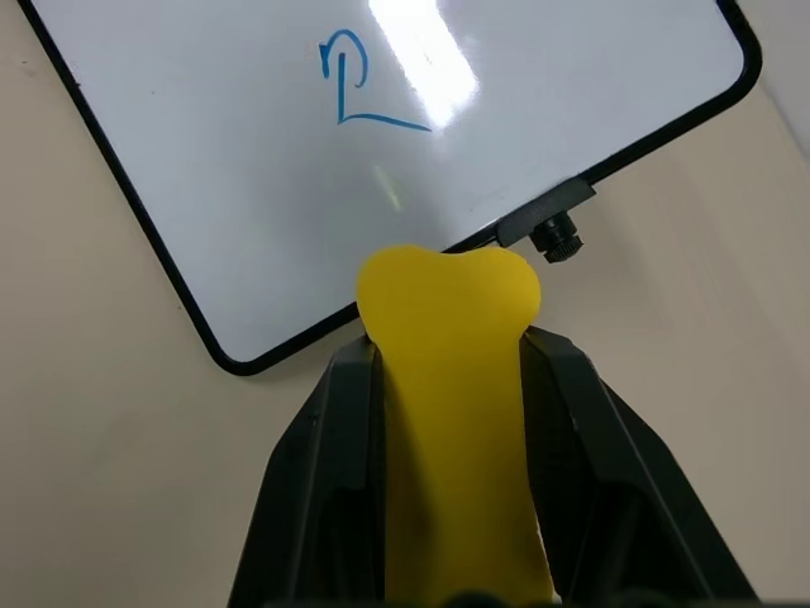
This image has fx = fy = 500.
width across the small black knob at (554, 240) ... 1.3 cm.
the small black knob at (554, 240) depth estimate ... 15.9 cm.
